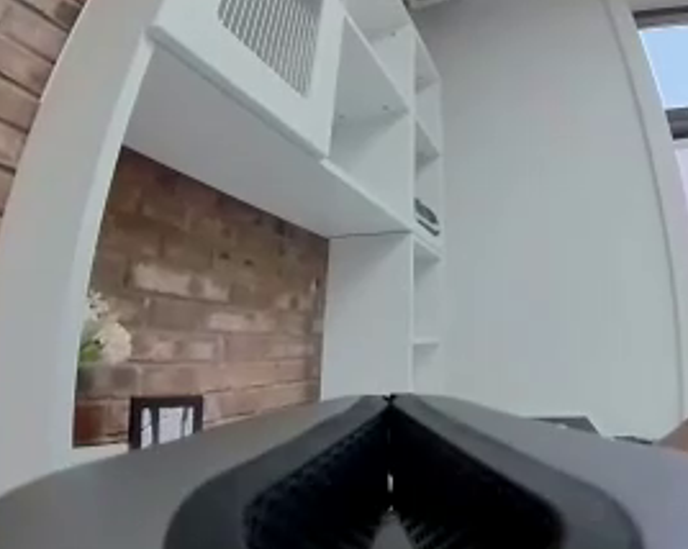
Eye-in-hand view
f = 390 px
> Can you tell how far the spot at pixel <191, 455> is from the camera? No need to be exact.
8 centimeters
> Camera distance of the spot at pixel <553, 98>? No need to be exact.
136 centimeters
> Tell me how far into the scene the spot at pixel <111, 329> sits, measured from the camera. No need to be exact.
46 centimeters
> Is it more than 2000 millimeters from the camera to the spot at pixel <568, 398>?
No
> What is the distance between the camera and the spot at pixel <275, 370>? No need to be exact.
97 centimeters
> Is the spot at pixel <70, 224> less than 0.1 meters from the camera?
No
